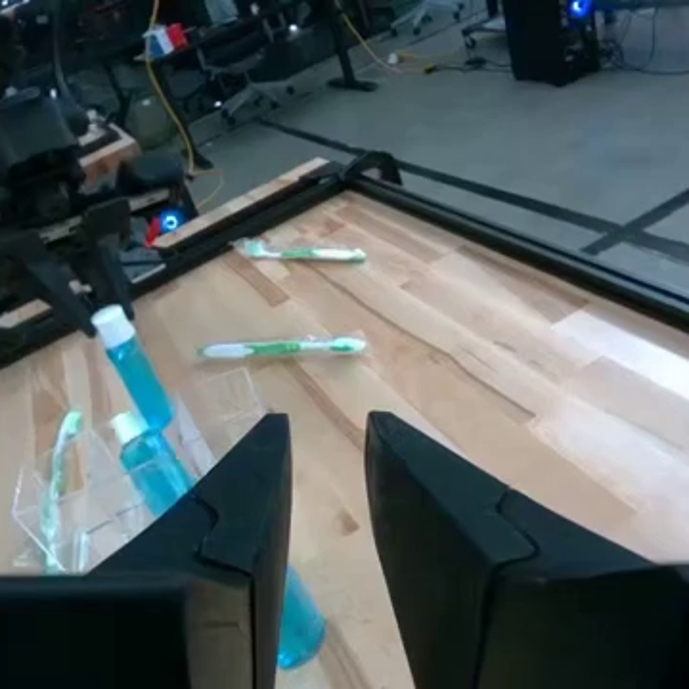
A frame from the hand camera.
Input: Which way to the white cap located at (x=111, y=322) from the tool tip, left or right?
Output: Left.
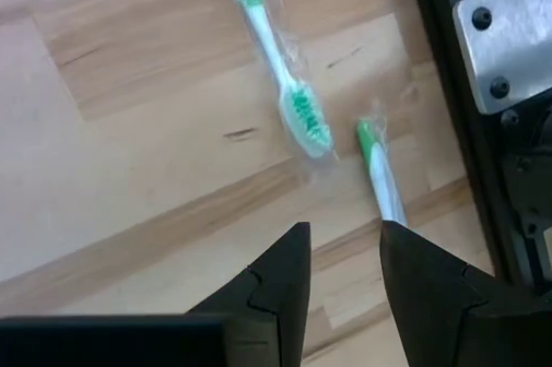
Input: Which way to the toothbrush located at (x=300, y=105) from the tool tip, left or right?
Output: Left.
